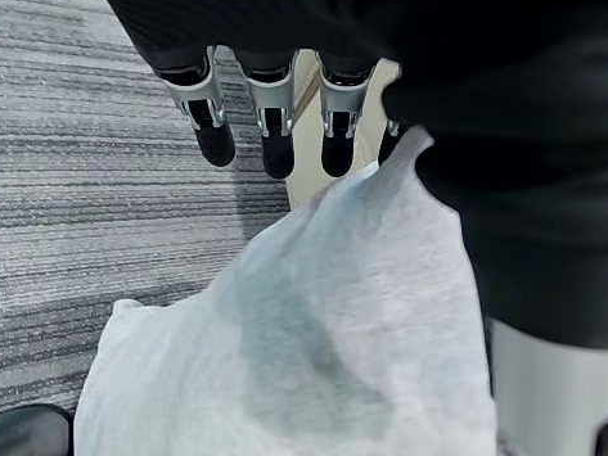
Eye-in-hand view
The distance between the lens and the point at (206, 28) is 0.09 m.
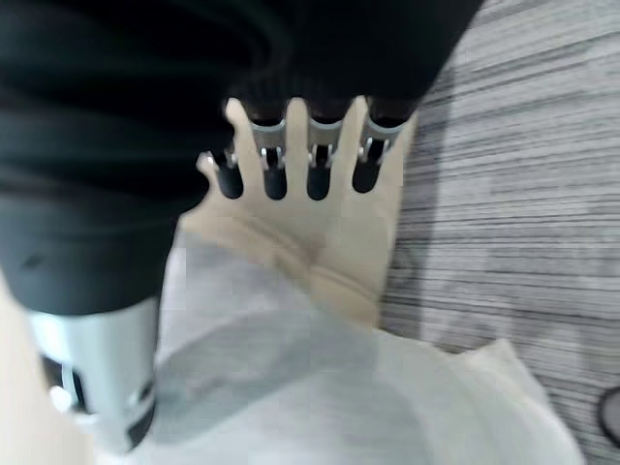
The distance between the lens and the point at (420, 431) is 0.14 m.
